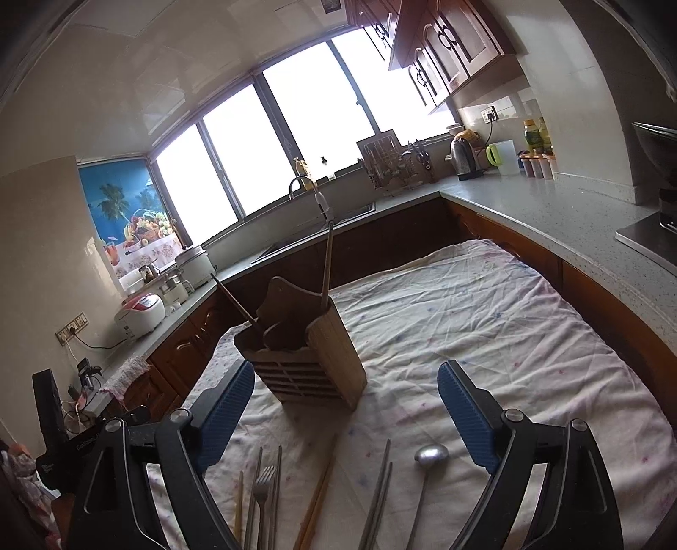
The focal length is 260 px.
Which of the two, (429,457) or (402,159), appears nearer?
(429,457)

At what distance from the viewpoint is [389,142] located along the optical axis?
1.47m

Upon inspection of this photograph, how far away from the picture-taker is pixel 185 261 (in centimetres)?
169.6

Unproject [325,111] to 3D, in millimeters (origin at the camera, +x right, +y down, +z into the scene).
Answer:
(-145, -1395, 1683)

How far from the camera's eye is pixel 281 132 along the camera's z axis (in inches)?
69.77

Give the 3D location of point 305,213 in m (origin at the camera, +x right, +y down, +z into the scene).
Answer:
(-0.281, -0.570, 1.852)

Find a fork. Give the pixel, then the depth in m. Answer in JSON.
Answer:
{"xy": [262, 494], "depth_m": 0.230}

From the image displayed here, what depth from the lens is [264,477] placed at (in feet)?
0.87

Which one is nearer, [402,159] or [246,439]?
[246,439]

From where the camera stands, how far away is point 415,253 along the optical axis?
4.319 feet

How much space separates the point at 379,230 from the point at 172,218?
206.8cm

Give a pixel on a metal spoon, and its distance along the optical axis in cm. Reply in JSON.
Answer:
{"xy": [429, 458], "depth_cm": 21.4}

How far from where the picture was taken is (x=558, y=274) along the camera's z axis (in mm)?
387

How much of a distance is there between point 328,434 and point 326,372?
0.09 m

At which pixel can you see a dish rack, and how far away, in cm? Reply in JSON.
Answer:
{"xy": [391, 165], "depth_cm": 147.8}

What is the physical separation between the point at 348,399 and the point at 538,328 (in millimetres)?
279

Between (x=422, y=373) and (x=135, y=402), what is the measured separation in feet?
3.70

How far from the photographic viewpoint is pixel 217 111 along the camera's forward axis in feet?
5.62

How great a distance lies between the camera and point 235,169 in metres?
1.95
